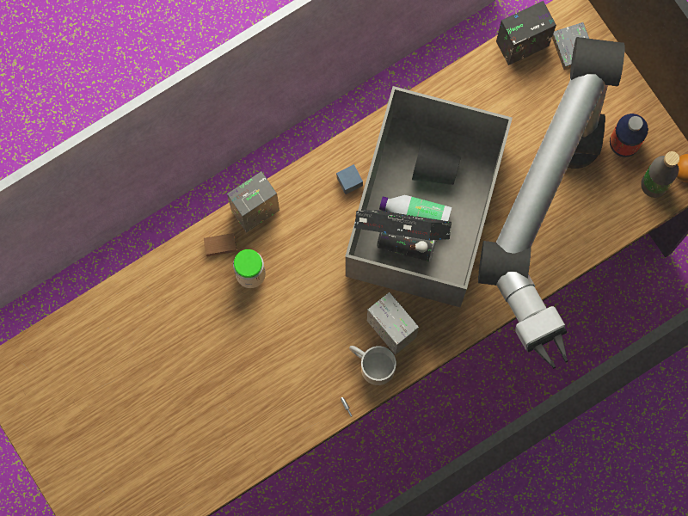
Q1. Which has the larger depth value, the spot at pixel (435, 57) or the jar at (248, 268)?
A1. From the camera's viewpoint, the farther of the spot at pixel (435, 57) and the jar at (248, 268) is the spot at pixel (435, 57).

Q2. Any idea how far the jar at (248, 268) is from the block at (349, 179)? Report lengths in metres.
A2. The jar at (248, 268) and the block at (349, 179) sit about 0.31m from each other.

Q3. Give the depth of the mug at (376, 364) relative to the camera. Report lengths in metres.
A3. The distance between the camera and the mug at (376, 364) comes out to 4.08m.

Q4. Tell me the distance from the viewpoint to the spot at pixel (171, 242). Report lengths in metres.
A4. The spot at pixel (171, 242) appears at a camera distance of 4.14m.

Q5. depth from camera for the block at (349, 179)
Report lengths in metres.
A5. Along the camera's viewing axis, the block at (349, 179) is 4.12m out.

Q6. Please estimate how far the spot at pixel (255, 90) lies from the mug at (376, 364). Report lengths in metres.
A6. Measured point to point, the spot at pixel (255, 90) and the mug at (376, 364) are 0.79m apart.

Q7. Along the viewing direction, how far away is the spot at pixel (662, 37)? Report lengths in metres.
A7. Measured from the camera, the spot at pixel (662, 37) is 3.94m away.

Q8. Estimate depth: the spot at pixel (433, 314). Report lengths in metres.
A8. The camera sees the spot at pixel (433, 314) at a depth of 4.10m.

